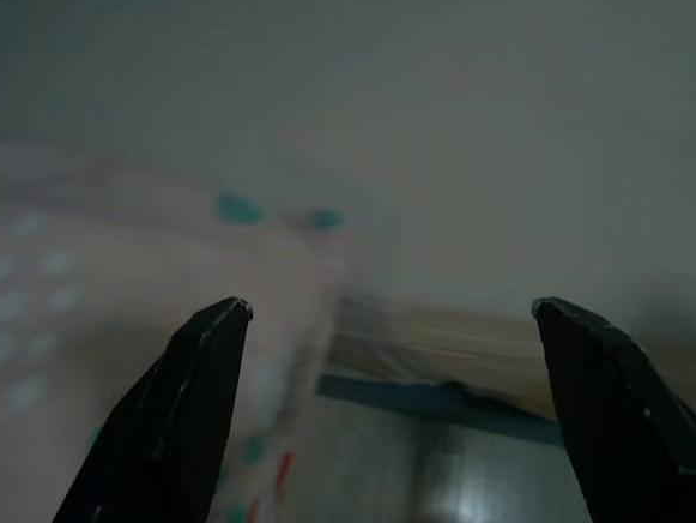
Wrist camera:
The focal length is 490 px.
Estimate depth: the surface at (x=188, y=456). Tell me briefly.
The distance from the camera to the surface at (x=188, y=456) is 78 mm.

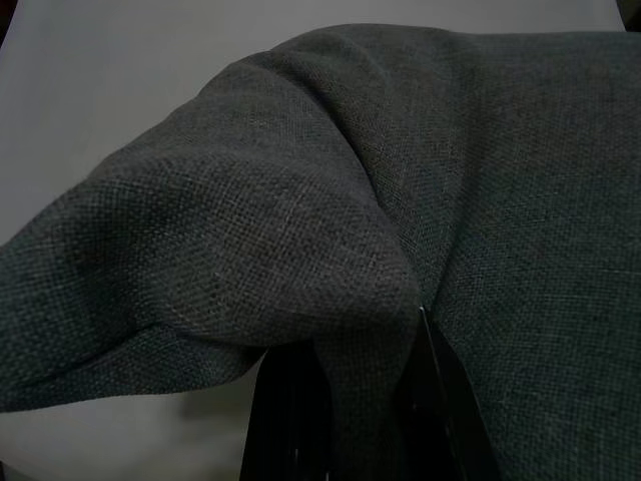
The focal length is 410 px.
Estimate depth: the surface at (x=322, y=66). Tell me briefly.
The distance from the camera to the surface at (x=322, y=66) is 116 mm.

